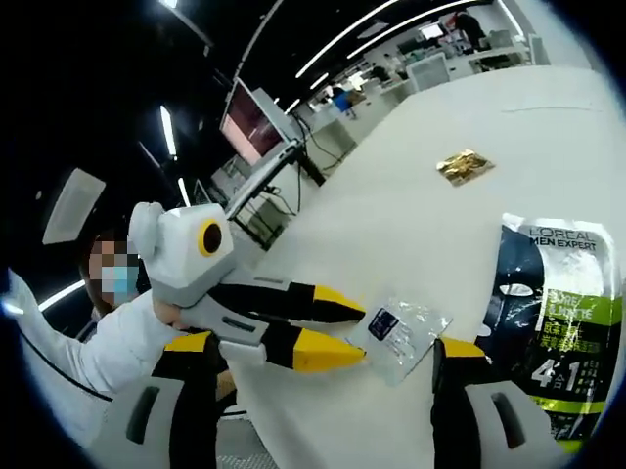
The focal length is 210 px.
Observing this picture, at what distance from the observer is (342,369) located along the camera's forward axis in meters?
0.14

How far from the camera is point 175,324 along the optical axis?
13.4 centimetres

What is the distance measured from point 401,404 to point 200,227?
0.18 meters

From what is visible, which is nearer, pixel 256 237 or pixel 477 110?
pixel 477 110

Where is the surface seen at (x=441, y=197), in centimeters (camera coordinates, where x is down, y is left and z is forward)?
(-5.0, -12.9, 20.1)

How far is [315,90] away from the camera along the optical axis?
12.706 ft

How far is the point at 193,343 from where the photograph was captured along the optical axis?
0.07 metres

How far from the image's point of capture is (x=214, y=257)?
14.4 cm

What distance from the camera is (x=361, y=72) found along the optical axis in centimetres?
325.8

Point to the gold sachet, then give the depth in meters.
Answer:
[466, 166], 0.201 meters

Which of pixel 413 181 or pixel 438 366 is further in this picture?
pixel 413 181

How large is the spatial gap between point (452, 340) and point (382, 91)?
8.878 ft

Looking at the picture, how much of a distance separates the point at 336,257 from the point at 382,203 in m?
0.10

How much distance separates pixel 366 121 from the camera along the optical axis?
2.40 m

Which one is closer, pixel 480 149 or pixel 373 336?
pixel 373 336

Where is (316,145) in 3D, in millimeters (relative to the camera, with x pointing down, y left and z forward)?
(-1752, 163, 3405)

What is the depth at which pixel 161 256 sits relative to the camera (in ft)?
0.37

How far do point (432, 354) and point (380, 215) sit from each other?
0.616 feet
